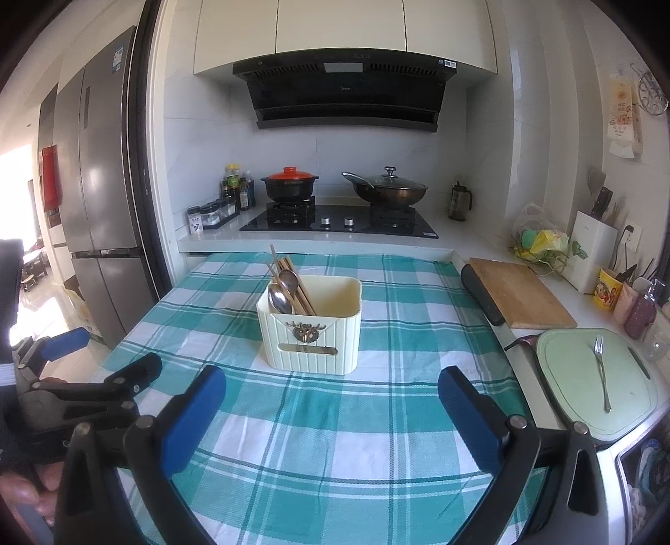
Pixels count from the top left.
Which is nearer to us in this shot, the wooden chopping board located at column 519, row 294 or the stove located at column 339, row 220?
wooden chopping board
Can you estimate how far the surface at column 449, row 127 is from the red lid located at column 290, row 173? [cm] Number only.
85.7
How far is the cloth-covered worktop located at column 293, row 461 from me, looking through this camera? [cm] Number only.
28.8
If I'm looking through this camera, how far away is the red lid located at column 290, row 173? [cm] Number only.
99.2
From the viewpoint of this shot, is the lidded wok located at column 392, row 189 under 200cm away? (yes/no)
yes
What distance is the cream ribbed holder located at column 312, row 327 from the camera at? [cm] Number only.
37.5
